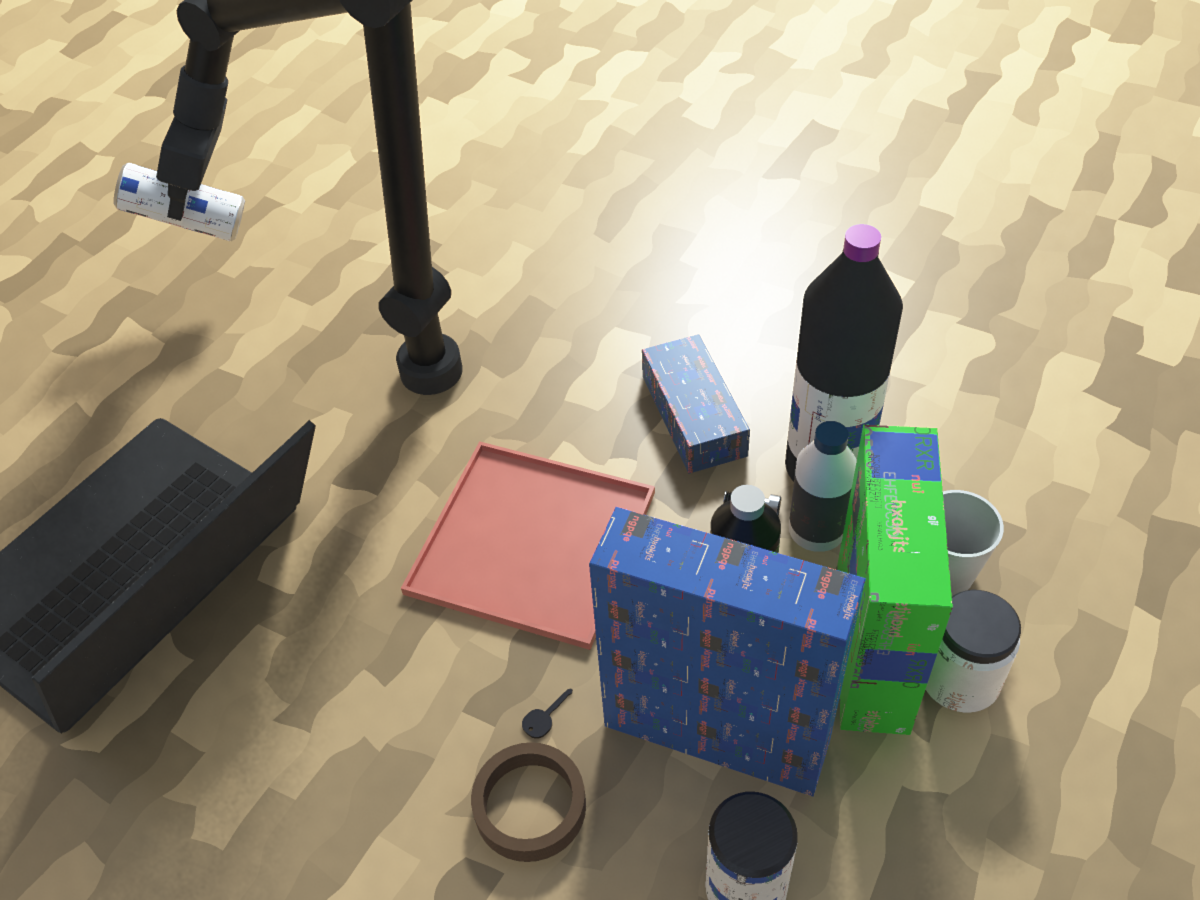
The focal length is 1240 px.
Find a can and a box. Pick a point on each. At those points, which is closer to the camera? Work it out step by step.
Can: at (198, 207), depth ≈ 137.8 cm
Box: at (896, 575), depth ≈ 94.5 cm
Depths: 94.5 < 137.8
Closer: box
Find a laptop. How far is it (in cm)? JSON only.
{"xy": [119, 548], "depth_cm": 124.5}
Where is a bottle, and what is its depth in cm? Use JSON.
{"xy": [822, 489], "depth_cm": 114.0}
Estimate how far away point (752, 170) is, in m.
1.590
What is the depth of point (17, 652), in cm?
117.3
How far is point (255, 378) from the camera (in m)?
1.401
